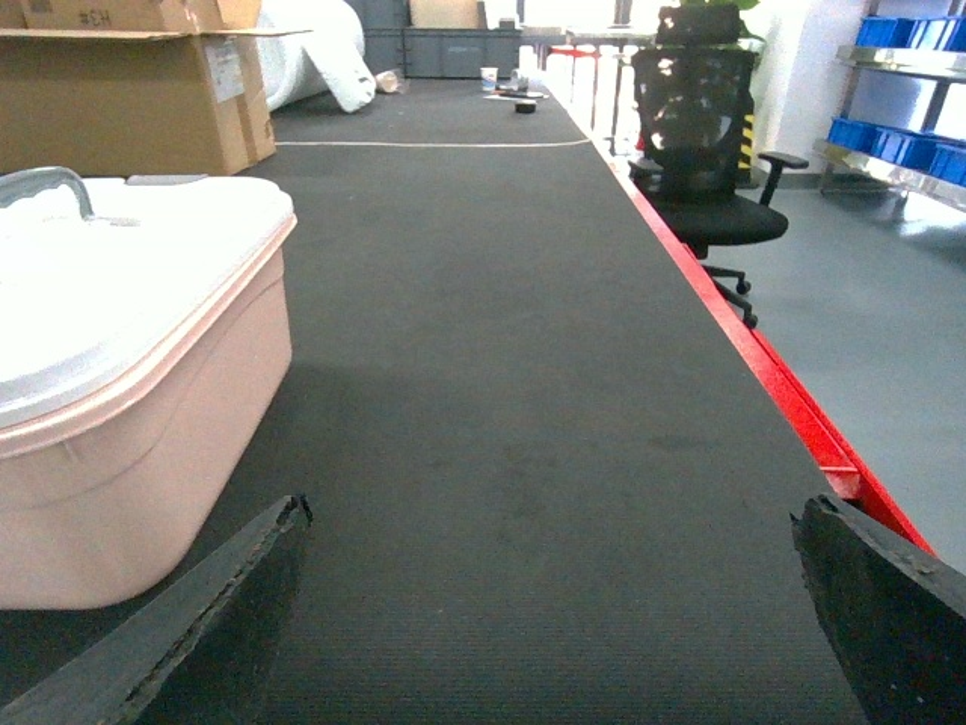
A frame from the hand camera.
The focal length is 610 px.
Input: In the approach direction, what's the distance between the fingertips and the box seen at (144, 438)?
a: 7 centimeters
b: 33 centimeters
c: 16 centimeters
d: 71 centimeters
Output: c
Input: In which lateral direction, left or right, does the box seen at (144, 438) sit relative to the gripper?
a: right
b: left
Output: b
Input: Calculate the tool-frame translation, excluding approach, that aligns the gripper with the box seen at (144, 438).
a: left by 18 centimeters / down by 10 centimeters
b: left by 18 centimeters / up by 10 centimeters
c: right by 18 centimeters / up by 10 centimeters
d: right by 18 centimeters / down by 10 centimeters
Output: a
